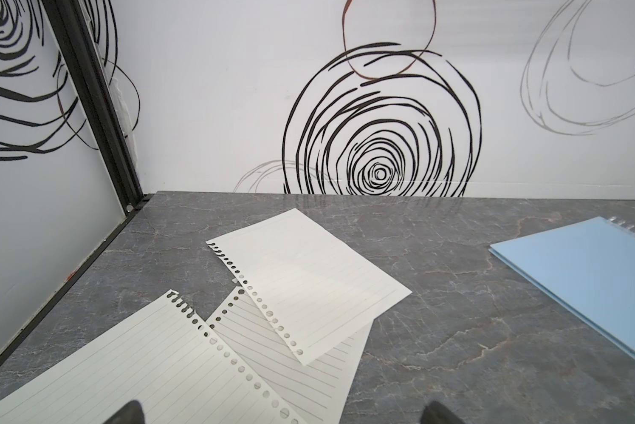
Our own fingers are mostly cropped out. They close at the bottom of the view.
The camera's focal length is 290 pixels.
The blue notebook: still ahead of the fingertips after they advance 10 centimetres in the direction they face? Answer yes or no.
Yes
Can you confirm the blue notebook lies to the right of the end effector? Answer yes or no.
Yes
